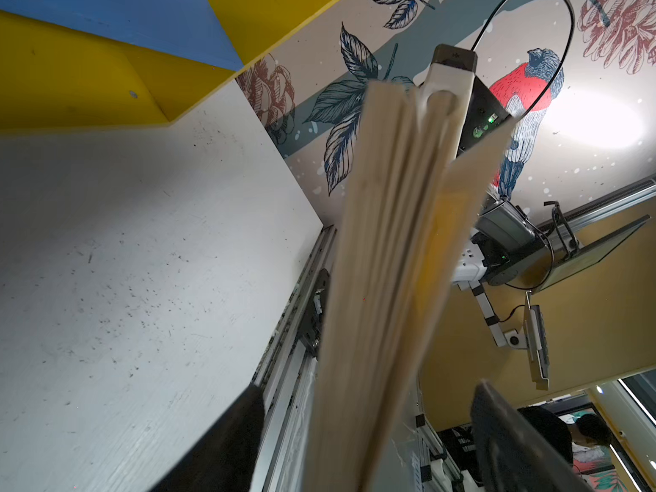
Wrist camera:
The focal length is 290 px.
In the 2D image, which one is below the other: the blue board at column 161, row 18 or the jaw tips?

The jaw tips appear below the blue board at column 161, row 18 in the 2D image.

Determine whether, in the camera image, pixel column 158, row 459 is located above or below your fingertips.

Pixel column 158, row 459 appears below the fingertips in the camera image.

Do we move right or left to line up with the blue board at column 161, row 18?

Confirmed: left.

